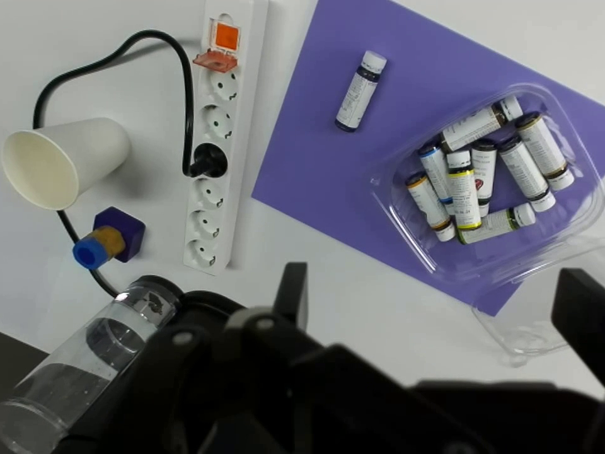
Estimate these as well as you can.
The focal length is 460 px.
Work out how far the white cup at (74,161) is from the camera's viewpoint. Approx. 47.2 cm
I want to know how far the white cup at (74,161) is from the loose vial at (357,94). Approx. 29.6 cm
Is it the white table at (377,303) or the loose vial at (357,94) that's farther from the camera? The white table
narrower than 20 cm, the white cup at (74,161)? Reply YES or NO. YES
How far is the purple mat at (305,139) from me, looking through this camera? Approx. 51.5 cm
